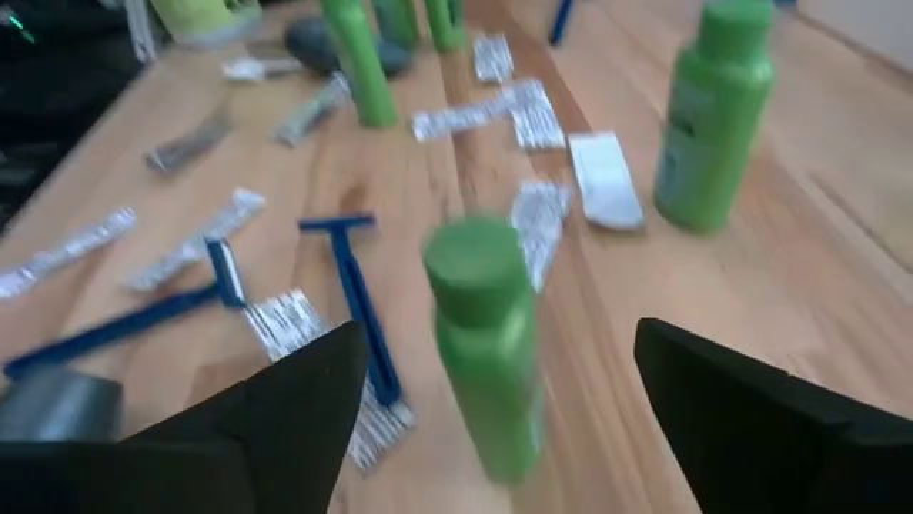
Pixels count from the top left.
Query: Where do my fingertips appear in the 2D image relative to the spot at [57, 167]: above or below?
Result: Below
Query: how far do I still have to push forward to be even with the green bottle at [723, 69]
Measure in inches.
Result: About 3.5 in
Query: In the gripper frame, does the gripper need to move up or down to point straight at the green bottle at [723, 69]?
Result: Up
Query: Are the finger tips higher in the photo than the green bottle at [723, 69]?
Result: No
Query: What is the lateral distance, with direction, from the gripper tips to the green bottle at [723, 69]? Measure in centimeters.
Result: 8.5 cm right
